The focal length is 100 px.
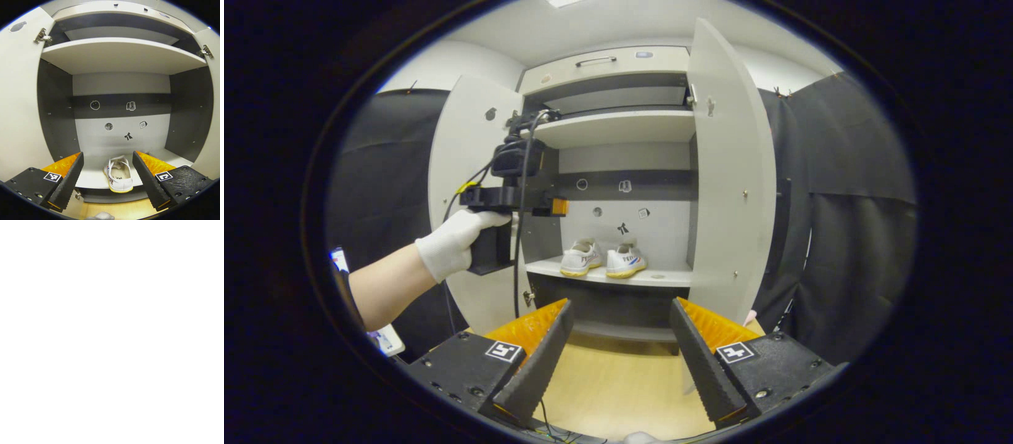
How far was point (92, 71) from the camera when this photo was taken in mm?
375

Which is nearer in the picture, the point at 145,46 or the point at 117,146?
the point at 145,46

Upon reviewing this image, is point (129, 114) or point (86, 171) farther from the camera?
point (129, 114)

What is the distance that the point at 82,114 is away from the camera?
41.8cm

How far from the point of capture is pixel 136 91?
1.379 feet

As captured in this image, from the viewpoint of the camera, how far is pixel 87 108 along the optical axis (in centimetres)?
41.6

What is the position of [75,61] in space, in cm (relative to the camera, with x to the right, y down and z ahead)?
(-10.2, -16.2, 23.9)

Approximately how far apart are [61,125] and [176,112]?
1.568 ft

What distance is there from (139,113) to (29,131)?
0.418m

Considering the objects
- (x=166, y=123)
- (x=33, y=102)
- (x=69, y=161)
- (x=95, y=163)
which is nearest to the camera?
(x=69, y=161)

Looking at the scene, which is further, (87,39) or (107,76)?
(107,76)

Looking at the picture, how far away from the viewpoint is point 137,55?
0.222m

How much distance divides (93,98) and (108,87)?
0.275 feet

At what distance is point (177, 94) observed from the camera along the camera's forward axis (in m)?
0.361

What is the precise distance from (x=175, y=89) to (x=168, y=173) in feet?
1.436

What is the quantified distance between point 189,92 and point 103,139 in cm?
44.7

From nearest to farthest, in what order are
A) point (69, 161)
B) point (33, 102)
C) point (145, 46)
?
point (69, 161)
point (33, 102)
point (145, 46)

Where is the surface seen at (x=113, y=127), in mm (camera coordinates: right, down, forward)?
(16, 90, 438)

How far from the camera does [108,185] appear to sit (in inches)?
8.73

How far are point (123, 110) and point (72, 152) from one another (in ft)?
0.986

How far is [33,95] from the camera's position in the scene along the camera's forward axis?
0.448 ft

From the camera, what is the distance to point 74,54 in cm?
19.6

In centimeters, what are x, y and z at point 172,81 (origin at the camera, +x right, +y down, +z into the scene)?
(30.3, -15.7, 38.3)
